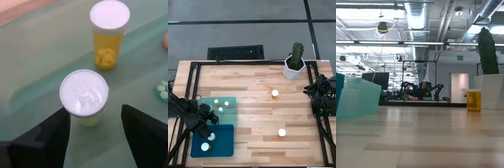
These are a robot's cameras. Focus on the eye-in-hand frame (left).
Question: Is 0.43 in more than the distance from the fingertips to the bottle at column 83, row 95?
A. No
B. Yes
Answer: A

